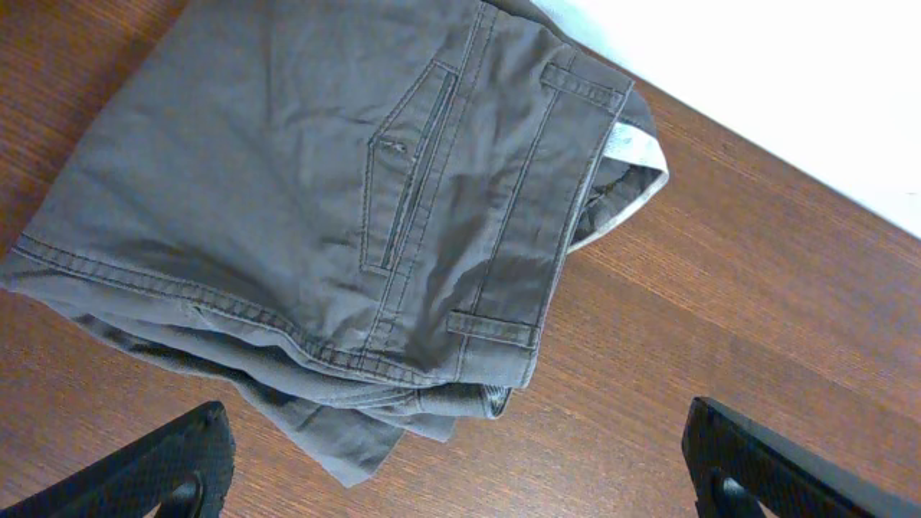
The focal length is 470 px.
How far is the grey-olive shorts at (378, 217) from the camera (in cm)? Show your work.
Actual size: about 25.4 cm
Edge pixels: (147, 58), (541, 329)
Apparent size = sqrt((541 - 147)^2 + (329 - 58)^2) = 478 px
Distance = focal length * actual size / apparent size = 470 * 25.4 / 478 = 25.0 cm
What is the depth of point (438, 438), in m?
0.265
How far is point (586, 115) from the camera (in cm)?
26.6
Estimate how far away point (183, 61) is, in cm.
25.0
